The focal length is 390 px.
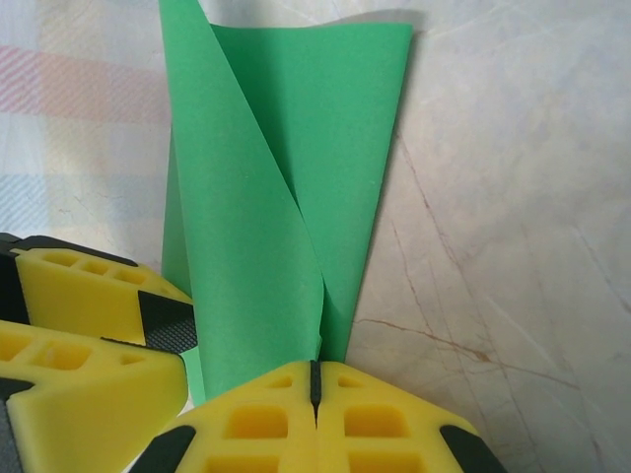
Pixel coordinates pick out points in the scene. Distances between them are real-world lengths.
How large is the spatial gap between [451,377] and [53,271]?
0.405 ft

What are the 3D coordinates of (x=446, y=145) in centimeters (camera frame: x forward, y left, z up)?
(6.8, -2.4, 1.6)

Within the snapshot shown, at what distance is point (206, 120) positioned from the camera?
0.097m

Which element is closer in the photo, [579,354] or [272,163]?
[579,354]

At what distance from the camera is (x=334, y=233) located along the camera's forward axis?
86mm

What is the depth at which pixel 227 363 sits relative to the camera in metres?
0.108

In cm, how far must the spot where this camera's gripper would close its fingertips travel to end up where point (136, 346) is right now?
4.8

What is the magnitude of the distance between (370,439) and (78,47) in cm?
23.2

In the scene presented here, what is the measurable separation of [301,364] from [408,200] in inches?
1.72

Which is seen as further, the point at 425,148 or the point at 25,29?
the point at 25,29

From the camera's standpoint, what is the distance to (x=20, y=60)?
30.2 centimetres

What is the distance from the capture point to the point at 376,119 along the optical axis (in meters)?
0.075

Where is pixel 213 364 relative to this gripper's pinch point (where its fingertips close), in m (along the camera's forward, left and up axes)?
(0.018, 0.029, -0.001)

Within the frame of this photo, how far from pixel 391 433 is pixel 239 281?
0.169 feet

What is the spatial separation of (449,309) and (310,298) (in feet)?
0.108

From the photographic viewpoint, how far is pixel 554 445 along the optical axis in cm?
6.1

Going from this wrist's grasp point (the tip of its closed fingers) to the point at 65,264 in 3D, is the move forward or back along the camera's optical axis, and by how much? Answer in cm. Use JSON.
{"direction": "forward", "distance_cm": 4.5}

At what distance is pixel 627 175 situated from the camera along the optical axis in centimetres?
5.1

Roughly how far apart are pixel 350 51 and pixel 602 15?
0.135ft

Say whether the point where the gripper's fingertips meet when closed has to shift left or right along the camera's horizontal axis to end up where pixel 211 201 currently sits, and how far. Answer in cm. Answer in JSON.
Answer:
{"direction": "left", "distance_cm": 2.7}

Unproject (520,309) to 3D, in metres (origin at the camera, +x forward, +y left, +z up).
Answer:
(0.062, -0.034, -0.012)

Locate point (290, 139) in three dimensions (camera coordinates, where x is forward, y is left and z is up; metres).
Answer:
(0.091, 0.005, 0.023)

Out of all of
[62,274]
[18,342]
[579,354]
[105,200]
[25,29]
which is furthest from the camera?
[25,29]

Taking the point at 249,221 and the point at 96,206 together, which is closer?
the point at 249,221

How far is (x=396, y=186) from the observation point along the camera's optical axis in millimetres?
76

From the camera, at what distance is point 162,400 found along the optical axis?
10.0cm

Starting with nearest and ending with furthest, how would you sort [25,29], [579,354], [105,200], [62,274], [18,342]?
[579,354] → [18,342] → [62,274] → [105,200] → [25,29]
